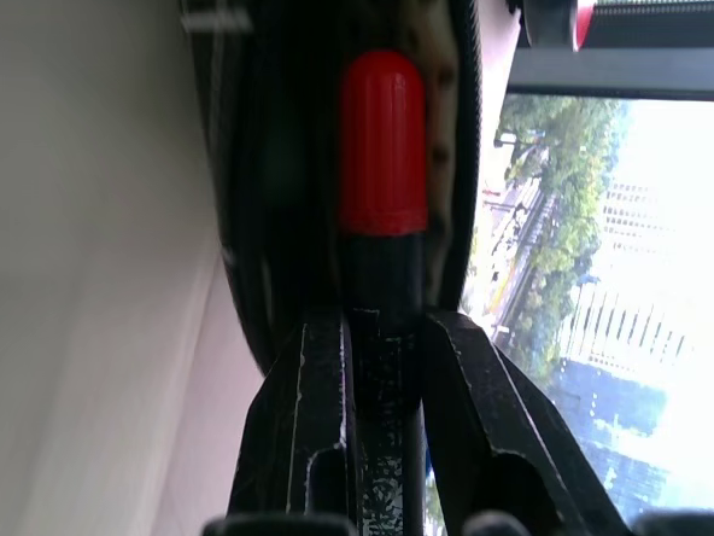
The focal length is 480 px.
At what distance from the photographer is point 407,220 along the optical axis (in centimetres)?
8.7

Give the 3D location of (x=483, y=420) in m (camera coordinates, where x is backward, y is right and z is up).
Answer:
(-0.063, 0.016, -0.020)

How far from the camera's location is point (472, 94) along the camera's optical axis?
9.0 centimetres

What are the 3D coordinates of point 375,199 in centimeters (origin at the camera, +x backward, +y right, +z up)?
(-8.6, 0.3, 1.2)

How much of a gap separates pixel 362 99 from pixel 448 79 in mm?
18

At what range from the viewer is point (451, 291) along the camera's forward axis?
0.10 m

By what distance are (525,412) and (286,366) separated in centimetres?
3.4

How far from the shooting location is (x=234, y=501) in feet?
0.18

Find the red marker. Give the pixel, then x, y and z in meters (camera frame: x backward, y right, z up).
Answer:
(380, 144), at (-0.084, 0.004, 0.022)

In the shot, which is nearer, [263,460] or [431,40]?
[263,460]

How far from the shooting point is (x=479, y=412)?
64 mm

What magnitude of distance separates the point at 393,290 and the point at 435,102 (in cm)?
3.6

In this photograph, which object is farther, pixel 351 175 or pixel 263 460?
pixel 351 175

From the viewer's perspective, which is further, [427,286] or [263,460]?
[427,286]

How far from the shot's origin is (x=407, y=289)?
0.09 meters

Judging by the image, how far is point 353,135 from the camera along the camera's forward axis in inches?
3.37

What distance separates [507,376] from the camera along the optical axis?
0.230 feet

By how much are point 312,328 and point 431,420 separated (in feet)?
0.09
